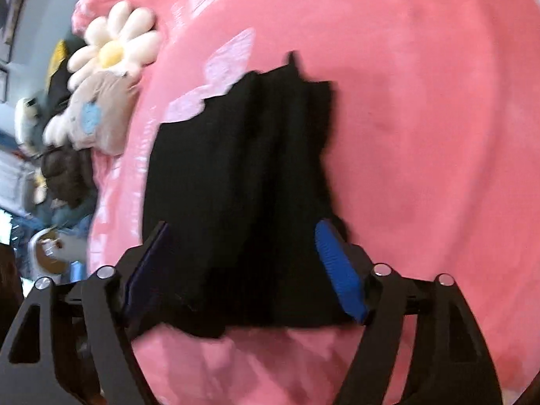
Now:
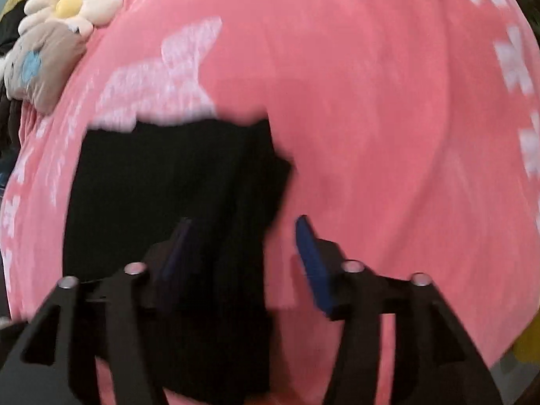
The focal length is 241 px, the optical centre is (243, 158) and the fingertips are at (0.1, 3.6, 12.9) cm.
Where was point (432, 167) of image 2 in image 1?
[492, 125]
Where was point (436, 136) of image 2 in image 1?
[490, 88]
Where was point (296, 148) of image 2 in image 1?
[346, 138]
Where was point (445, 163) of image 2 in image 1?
[505, 116]
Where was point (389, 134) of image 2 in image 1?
[438, 99]
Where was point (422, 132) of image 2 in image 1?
[473, 88]
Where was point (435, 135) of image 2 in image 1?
[488, 88]
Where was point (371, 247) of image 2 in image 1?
[436, 230]
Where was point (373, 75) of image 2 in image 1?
[409, 40]
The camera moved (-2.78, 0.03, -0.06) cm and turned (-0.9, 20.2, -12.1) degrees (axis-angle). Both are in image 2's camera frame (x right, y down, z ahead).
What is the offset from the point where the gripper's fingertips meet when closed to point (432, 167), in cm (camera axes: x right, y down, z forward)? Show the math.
Same point in image 1: (492, 125)
Lens distortion: too large to triangulate
Estimated depth ≈ 18.1 cm
Right of the camera ≈ 18.4 cm
Down from the camera ≈ 0.8 cm
Offset = (right, down, depth) − fingertips = (18.4, 0.8, 18.1) − (0.1, 3.6, 12.9) = (18.3, -2.8, 5.2) cm
Would closing now pinch that exact spot? no
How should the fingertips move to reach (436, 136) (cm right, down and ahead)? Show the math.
Same point in image 1: (490, 88)
Lens distortion: too large to triangulate
Estimated depth ≈ 19.3 cm
Right of the camera ≈ 20.5 cm
Down from the camera ≈ -2.4 cm
Offset = (right, down, depth) − fingertips = (20.5, -2.4, 19.3) − (0.1, 3.6, 12.9) = (20.4, -6.0, 6.4) cm
Would closing now pinch that exact spot? no
